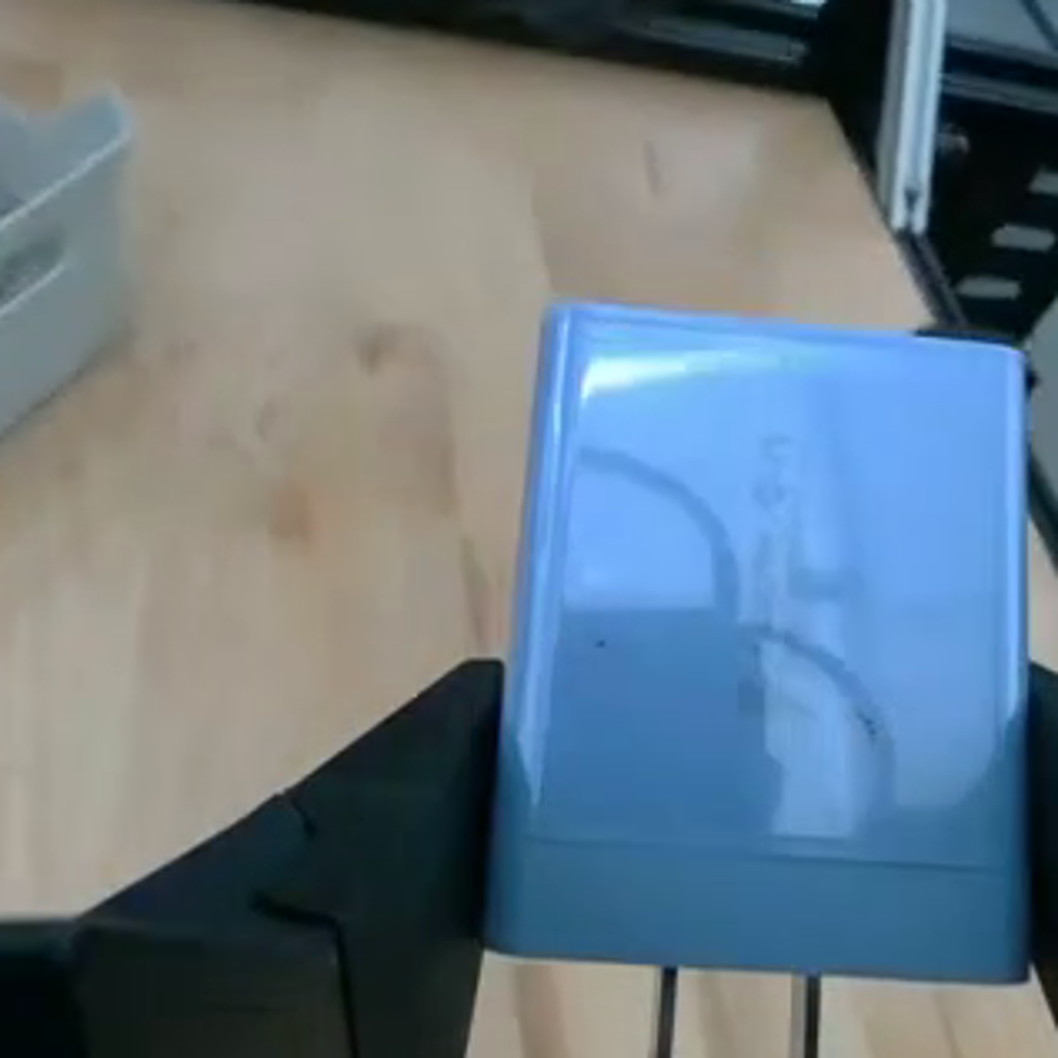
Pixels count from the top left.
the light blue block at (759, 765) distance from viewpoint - 9.0 centimeters
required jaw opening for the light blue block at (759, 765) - 4.4 centimeters
